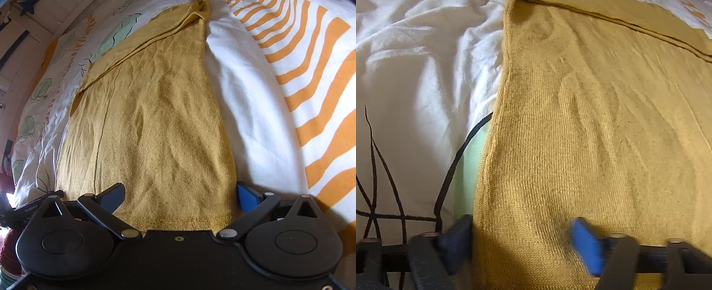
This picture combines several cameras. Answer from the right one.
From this vantage point, how far off is the rumpled white duvet seen at [389, 37]? I need it in centimetres. Its depth is about 16.8 cm.
How much farther than pixel [469, 120] is pixel [648, 147] from the camera? I need it in centimetres. Around 2.8 cm deeper.
Need the farther of pixel [551, 25] and pixel [711, 171] from the camera. Pixel [551, 25].
What depth would a depth sensor at the camera report for pixel [709, 180]? I need it in centimetres. Around 19.2 cm.
Could you work out the distance between the rumpled white duvet seen at [389, 37] and pixel [676, 86]? I need it in centimetres. It comes to 28.0 cm.
At what distance from the camera does pixel [676, 86] appear? I need it in centimetres. Estimated at 26.5 cm.
Between pixel [469, 120] and pixel [709, 180], how far is it? I need it in centimetres. I get 19.5 cm.
What is the distance between the camera and pixel [505, 11]? I need it in centimetres. I'd say 25.2 cm.
